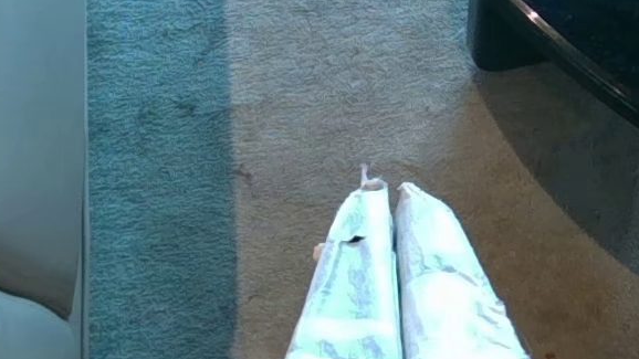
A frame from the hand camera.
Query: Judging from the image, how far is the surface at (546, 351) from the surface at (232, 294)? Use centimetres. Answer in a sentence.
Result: The distance from the surface at (546, 351) to the surface at (232, 294) is 33.8 cm.
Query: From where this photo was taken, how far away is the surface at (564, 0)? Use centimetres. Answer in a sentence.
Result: The surface at (564, 0) has a depth from the camera of 38.5 cm.
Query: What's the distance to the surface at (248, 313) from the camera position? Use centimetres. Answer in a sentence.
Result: In this image, the depth of the surface at (248, 313) is roughly 75.7 cm.
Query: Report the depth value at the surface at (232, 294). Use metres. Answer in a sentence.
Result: The distance between the lens and the surface at (232, 294) is 0.765 m.
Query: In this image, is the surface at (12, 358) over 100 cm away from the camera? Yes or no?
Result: no
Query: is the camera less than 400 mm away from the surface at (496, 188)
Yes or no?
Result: no
